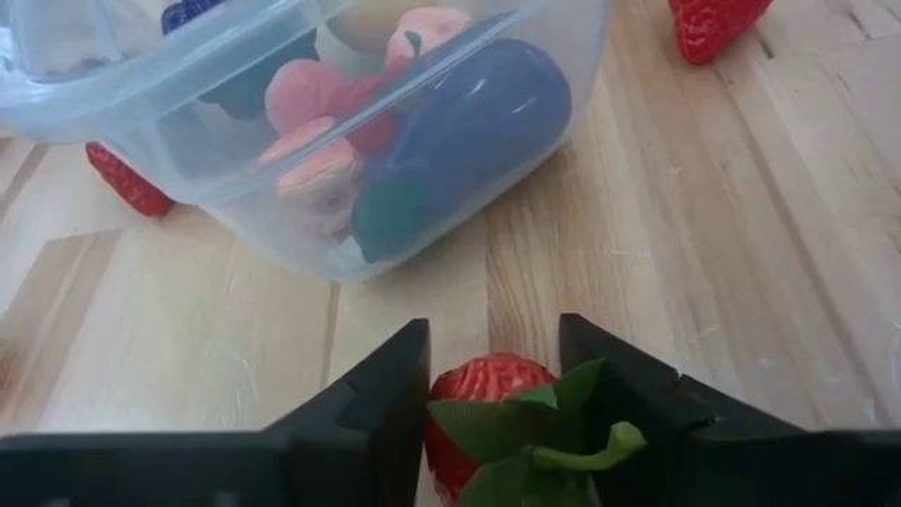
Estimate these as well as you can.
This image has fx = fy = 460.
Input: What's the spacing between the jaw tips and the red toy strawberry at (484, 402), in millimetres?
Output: 30 mm
